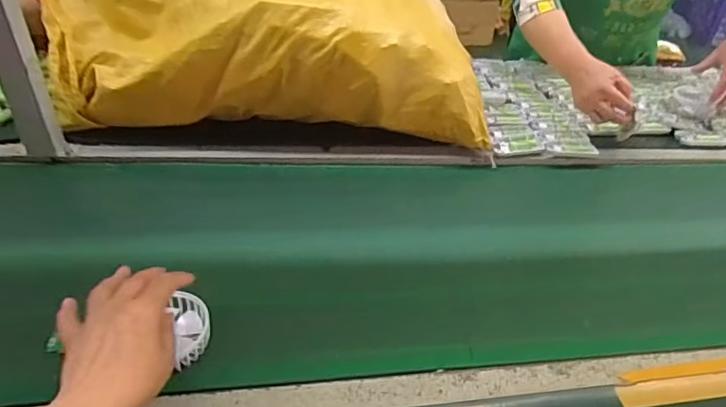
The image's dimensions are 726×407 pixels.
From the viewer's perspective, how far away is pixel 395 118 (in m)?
0.810

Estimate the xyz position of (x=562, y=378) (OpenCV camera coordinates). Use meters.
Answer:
(0.207, 0.180, 0.504)

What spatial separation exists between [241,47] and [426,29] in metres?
0.277

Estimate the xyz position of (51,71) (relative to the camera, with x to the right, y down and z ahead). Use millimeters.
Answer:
(-435, -185, 805)

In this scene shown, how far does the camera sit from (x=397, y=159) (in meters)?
0.830

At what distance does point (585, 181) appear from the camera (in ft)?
2.718

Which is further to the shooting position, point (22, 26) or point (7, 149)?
point (7, 149)

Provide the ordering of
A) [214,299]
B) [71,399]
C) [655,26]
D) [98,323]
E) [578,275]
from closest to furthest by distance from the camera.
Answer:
[71,399] → [98,323] → [214,299] → [578,275] → [655,26]

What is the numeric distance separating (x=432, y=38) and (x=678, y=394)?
1.935 feet

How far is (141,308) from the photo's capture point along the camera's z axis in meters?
0.438

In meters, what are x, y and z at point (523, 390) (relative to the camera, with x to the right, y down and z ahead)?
(0.162, 0.188, 0.497)

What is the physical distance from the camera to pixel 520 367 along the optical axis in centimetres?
51.7

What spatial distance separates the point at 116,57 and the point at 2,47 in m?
0.137

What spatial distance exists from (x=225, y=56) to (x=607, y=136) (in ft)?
2.170

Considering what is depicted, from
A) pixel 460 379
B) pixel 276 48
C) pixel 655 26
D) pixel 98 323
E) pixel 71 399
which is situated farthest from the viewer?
pixel 655 26

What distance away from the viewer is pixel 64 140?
79.7 cm

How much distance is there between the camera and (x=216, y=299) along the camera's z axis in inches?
23.39

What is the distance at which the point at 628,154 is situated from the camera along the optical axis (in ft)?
2.823

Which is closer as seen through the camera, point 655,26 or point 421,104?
point 421,104

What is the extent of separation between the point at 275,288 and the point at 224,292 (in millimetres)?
60

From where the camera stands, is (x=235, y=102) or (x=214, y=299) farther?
(x=235, y=102)

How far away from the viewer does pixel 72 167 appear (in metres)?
0.802

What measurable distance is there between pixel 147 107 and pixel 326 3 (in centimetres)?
30.5
